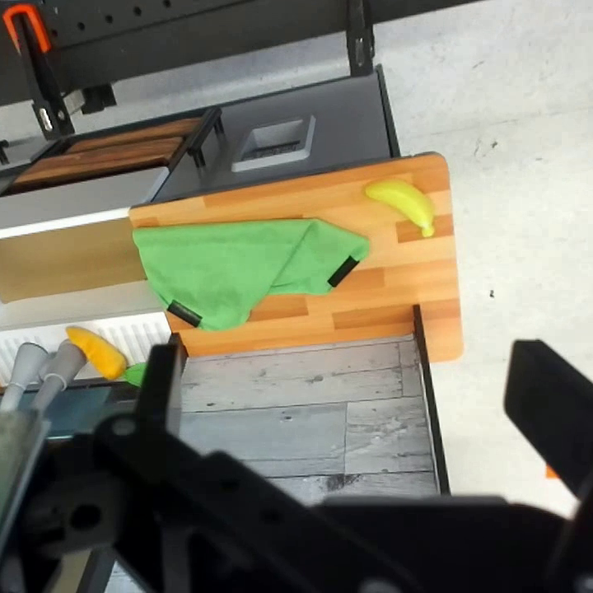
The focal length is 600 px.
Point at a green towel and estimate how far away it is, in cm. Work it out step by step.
Location: (237, 267)
Edge pixels: (148, 281), (352, 268)
Apparent span = √((352 − 148)² + (281 − 268)²) = 204 px
Physical span ≈ 26.6 cm
Distance from the camera = focal length × physical span ÷ apparent span = 600 × 26.6 ÷ 204 = 78.2 cm
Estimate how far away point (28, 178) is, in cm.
108.1
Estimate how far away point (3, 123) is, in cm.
135.4
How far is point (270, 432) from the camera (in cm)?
70.9
